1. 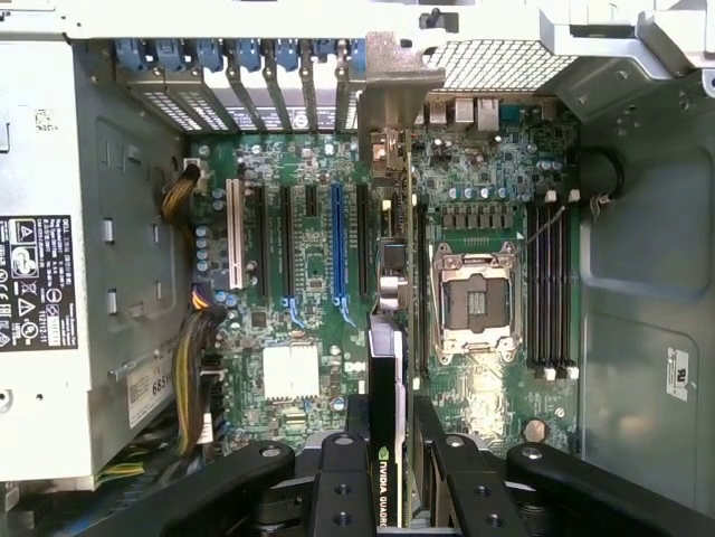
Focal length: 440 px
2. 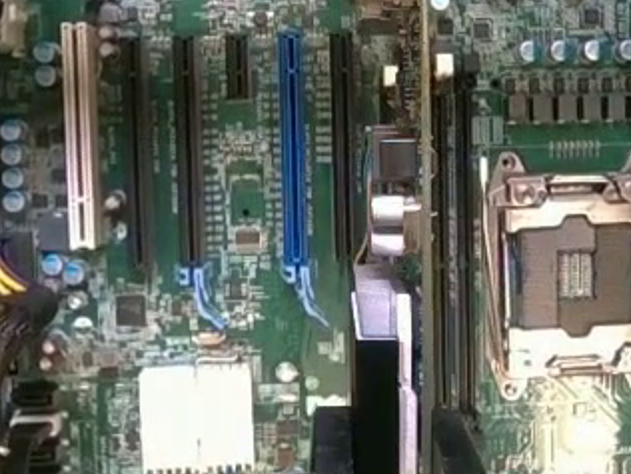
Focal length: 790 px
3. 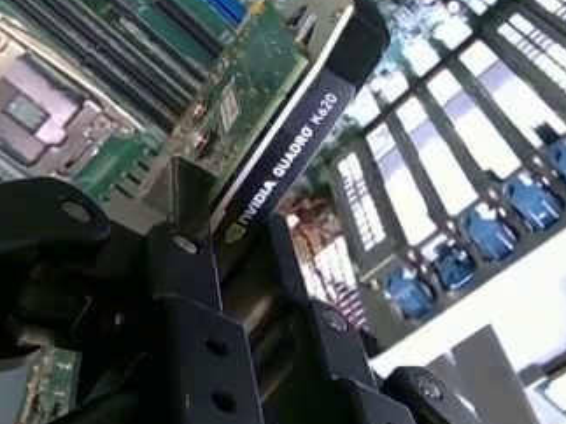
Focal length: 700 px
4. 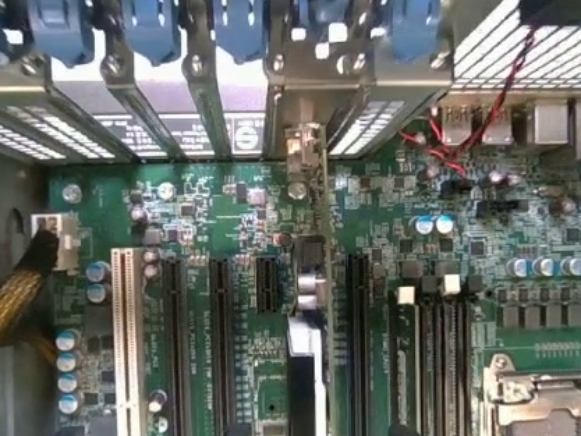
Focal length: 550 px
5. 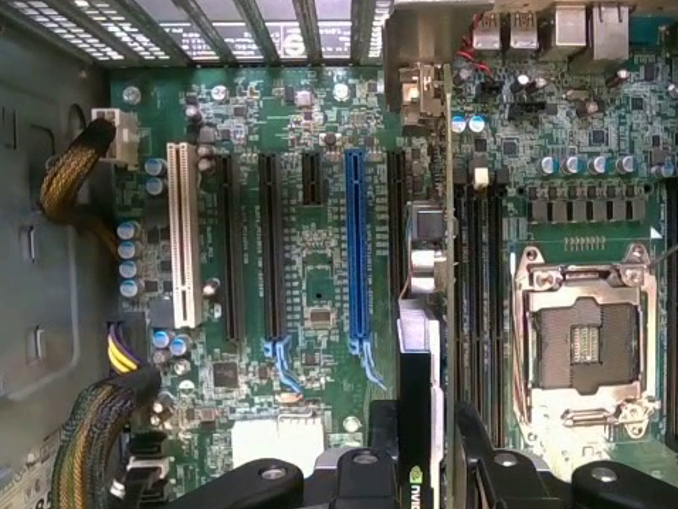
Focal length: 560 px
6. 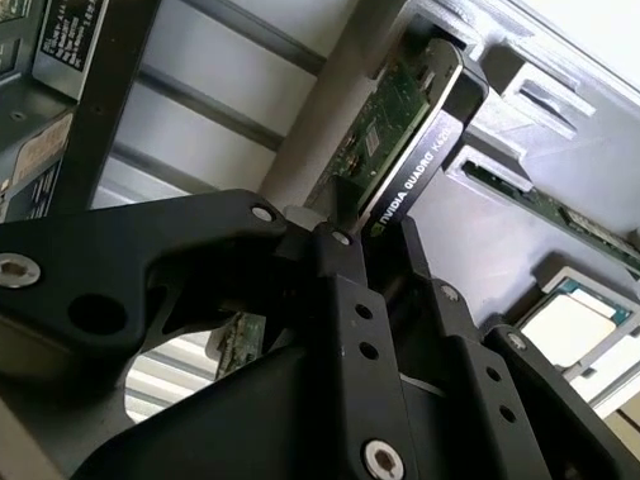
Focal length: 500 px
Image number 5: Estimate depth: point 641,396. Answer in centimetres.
Maybe 27.6 cm.
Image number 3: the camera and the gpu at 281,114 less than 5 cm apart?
no
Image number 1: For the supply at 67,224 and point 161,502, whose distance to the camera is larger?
The supply at 67,224 is more distant.
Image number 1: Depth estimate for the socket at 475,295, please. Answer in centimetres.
I'd estimate 36.9 cm.
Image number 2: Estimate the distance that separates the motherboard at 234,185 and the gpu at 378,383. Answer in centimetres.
The distance is about 17.7 cm.
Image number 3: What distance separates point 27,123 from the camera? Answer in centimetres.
I'd say 36.6 cm.
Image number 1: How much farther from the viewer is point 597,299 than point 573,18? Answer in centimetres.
12.8 cm, approximately.
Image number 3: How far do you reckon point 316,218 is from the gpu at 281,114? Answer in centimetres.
Around 26.2 cm.
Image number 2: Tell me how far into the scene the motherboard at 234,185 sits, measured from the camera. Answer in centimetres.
The camera is 31.4 cm from the motherboard at 234,185.
